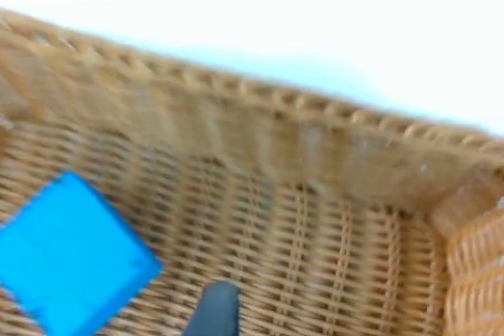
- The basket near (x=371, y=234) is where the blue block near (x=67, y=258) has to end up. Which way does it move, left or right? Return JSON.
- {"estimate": "right"}
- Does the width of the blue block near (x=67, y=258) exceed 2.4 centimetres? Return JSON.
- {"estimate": true}
